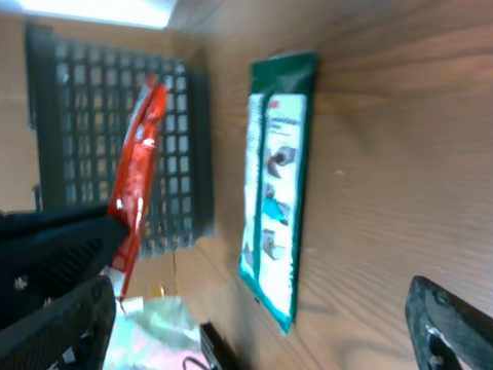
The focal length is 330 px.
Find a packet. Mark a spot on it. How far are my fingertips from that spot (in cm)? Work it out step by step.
Where the fingertips would meet: pixel (255, 306), depth: about 9.5 cm
Packet: pixel (281, 73), depth: about 34.9 cm
Forward = object depth - fingertip depth = 34.9 - 9.5 = 25.4 cm
Right of the fingertips: about 2.7 cm
Down from the fingertips: about -15.0 cm
Distance = sqrt(forward^2 + right^2 + down^2) = sqrt(25.4^2 + 2.7^2 + (-15.0)^2) = 29.6 cm
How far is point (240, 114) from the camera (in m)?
0.483
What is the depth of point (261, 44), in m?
0.408
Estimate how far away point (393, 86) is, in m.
0.230
